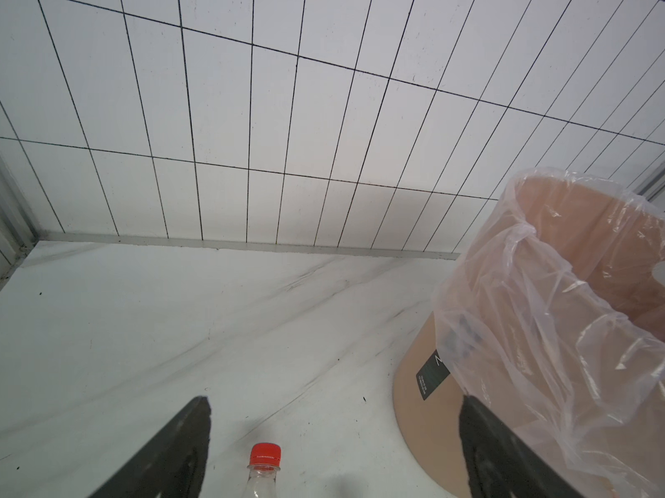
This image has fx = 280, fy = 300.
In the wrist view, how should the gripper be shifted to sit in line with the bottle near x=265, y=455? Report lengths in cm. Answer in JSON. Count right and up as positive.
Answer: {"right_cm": -5.5, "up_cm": -19.6}
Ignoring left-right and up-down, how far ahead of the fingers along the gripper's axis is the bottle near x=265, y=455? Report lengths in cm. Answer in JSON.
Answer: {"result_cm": 9.2}
